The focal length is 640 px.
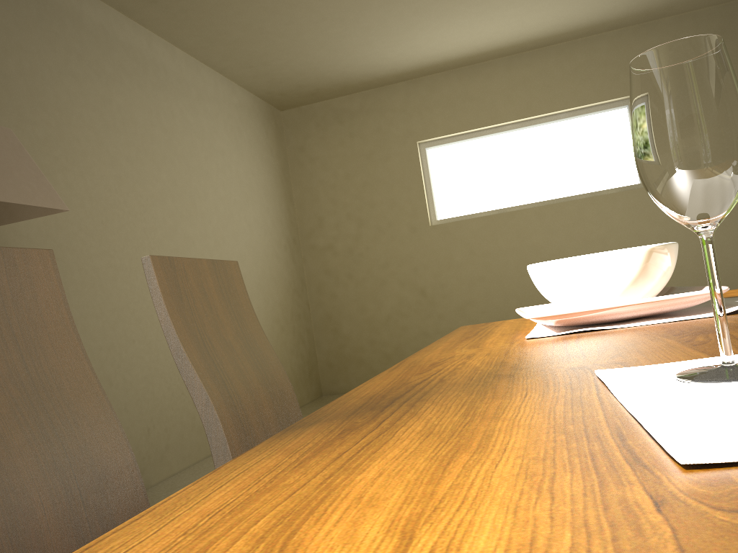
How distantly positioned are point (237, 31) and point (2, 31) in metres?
1.84

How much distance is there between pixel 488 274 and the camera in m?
6.11

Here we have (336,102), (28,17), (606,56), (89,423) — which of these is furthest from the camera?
(336,102)

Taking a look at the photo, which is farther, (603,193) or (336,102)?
(336,102)

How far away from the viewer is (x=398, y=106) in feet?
20.8

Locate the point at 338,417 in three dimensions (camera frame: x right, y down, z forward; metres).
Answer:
(-0.03, 0.12, 0.53)

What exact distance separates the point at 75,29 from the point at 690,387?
4101 millimetres

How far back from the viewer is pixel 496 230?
20.0 ft

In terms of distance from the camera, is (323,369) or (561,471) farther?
(323,369)

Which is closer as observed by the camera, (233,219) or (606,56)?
(233,219)

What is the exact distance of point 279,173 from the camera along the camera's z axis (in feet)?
21.0

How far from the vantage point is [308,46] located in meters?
5.15

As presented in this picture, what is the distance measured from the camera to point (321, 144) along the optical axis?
6570mm

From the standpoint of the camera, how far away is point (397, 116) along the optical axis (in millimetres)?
6352

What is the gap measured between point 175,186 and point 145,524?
14.5 feet

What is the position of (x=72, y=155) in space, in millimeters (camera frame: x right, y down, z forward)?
(-1636, -666, 3525)

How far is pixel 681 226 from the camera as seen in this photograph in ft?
18.6

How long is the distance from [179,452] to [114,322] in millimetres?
982

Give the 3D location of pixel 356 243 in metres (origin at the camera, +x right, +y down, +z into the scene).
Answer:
(-0.13, -0.33, 6.47)

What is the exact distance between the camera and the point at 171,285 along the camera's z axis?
1.13 meters

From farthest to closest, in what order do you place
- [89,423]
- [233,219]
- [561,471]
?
[233,219]
[89,423]
[561,471]

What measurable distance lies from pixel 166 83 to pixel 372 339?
311 centimetres

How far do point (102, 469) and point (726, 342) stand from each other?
2.27 feet
